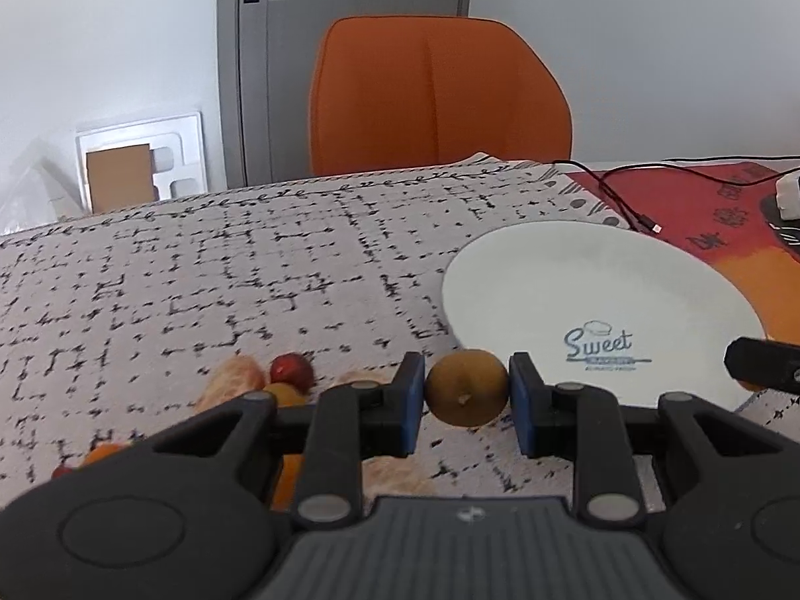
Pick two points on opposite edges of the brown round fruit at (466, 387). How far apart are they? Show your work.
True size: about 2.3 cm
Edges: (466, 349), (466, 428)
Apparent size = 428 - 349 = 79 px
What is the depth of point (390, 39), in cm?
73.5
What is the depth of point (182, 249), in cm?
35.2
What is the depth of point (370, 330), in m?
0.299
